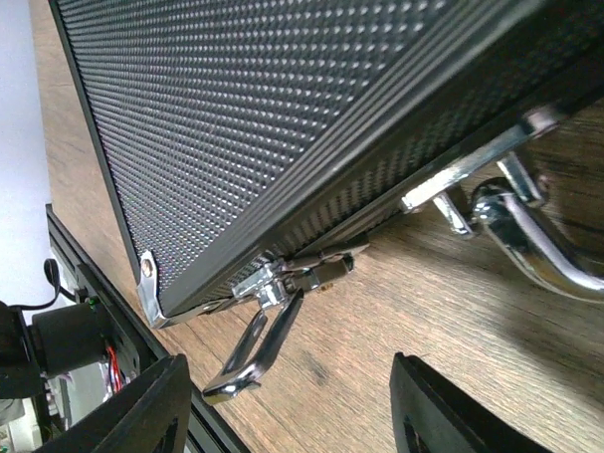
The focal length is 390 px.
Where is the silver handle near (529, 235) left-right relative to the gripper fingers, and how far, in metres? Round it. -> 0.05 m to the right.
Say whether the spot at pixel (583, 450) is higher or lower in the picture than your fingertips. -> In the picture, the spot at pixel (583, 450) appears lower than the fingertips.
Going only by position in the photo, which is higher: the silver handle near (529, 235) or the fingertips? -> In the photo, the silver handle near (529, 235) appears higher than the fingertips.
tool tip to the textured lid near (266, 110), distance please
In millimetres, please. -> 63 mm, roughly.
